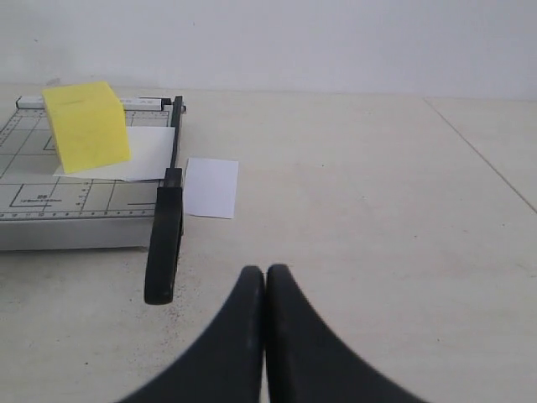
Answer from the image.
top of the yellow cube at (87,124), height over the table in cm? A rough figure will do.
10
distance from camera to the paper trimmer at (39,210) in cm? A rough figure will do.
35
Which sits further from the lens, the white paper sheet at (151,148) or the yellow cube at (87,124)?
white paper sheet
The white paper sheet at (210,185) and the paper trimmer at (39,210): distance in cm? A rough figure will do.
17
